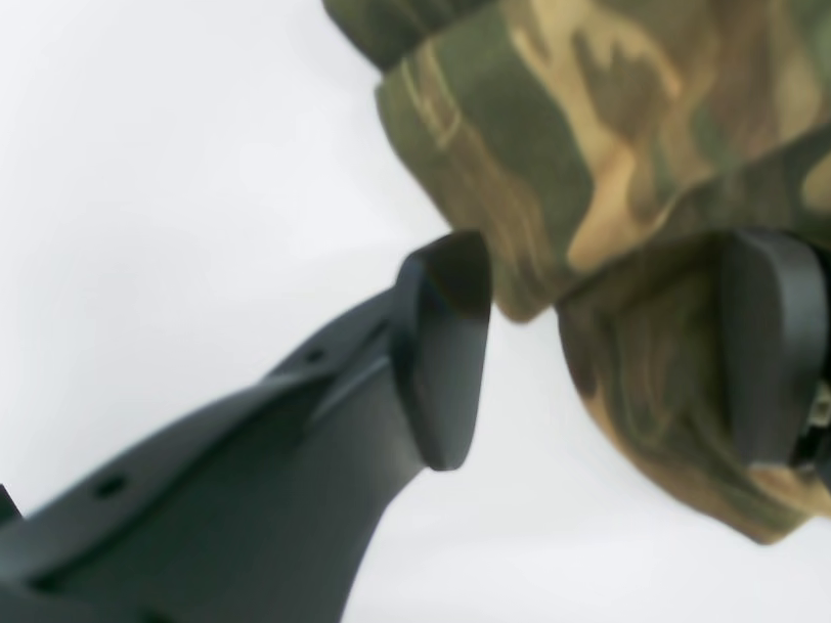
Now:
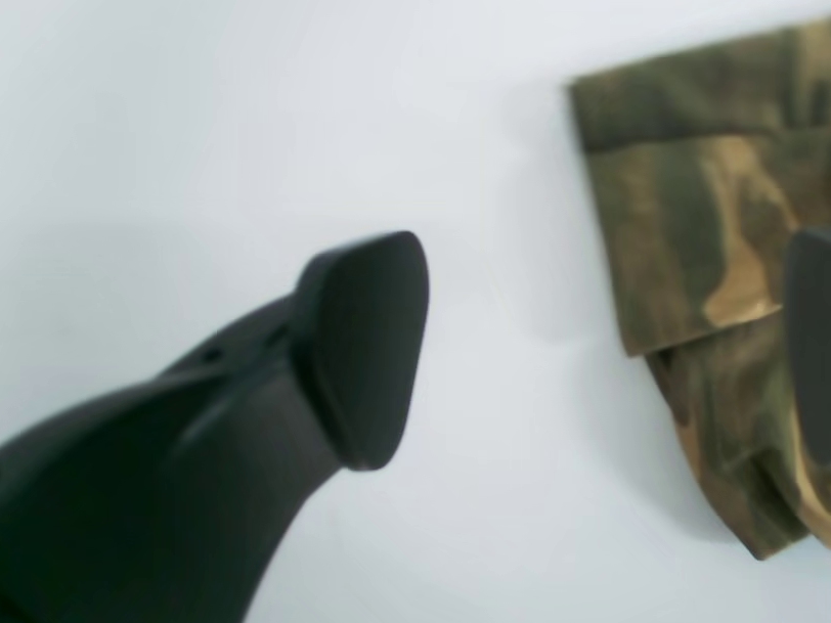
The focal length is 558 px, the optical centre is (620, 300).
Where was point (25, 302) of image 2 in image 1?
[61, 354]
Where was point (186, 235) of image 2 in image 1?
[130, 263]
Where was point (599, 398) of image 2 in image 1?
[556, 344]
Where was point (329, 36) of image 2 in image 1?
[139, 6]
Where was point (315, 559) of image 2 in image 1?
hidden
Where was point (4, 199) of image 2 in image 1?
[9, 269]
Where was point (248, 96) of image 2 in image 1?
[109, 104]
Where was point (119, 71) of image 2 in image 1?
[16, 118]
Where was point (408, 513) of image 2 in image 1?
[411, 495]
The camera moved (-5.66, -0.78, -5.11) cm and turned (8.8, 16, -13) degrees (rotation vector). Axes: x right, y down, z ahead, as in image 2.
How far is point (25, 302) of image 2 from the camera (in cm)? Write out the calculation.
Match in image 1: (61, 354)
Lens distortion: too large to triangulate
Depth by eye ≈ 19.2 cm
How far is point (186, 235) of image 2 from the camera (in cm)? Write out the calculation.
Match in image 1: (130, 263)
Lens distortion: small
Corrected for the turn = (130, 263) rotated by (-8.8, -16, 13) degrees = (-210, 180)
Disparity in x = -210 - 186 = -396 px
Pixels from centre = -210 - 620 = -830 px
Depth = (focal length · move right - pixels from centre · move ahead) / disparity = (558 · (-5.66) - (-830) · (-5.11)) / (-396) = (-3158.28 - 4241.3) / (-396) = -7399.58 / (-396) = 18.7 cm
